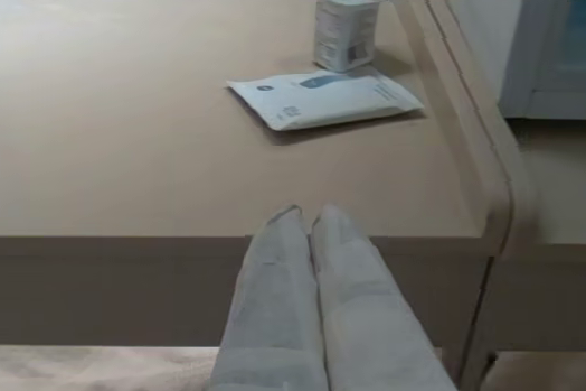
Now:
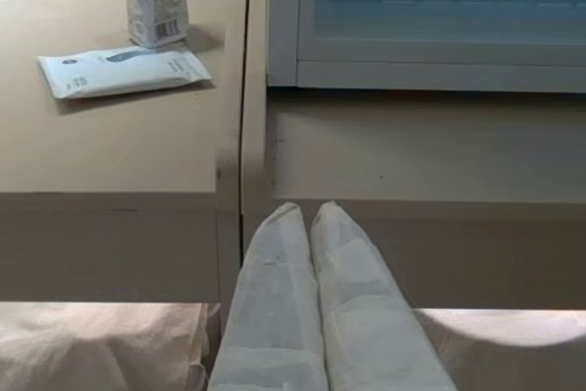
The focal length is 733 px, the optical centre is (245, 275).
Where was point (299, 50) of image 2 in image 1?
[537, 80]
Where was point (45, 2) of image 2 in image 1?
[204, 21]
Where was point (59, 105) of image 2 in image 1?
[271, 137]
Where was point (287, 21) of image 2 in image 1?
[531, 50]
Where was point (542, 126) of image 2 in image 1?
out of view
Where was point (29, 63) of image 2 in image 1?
[216, 88]
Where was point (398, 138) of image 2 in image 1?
out of view
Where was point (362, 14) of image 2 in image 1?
out of view
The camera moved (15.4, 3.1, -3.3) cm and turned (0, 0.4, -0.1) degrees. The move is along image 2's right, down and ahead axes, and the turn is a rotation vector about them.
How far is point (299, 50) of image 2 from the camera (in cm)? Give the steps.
In image 1: (537, 80)
Lens distortion: small
With the camera's turn undone = (537, 80) rotated by (0, -0.4, 0.1) degrees = (531, 81)
Shift in x = 531 - 299 = 232 px
Pixels from centre = 531 - 245 = 286 px
Depth = (focal length * move right - pixels from centre * move ahead) / shift = (733 * 15.4 - 286 * (-3.3)) / 232 = (11288.2 - (-943.8)) / 232 = 12232 / 232 = 52.7 cm
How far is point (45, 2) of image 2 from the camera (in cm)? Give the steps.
In image 1: (204, 21)
Lens distortion: small
With the camera's turn undone = (204, 21) rotated by (0, -0.4, 0.1) degrees = (199, 21)
Shift in x = 199 - 45 = 154 px
Pixels from centre = 199 - 245 = -46 px
Depth = (focal length * move right - pixels from centre * move ahead) / shift = (733 * 15.4 - (-46) * (-3.3)) / 154 = (11288.2 - 151.8) / 154 = 11136.4 / 154 = 72.3 cm
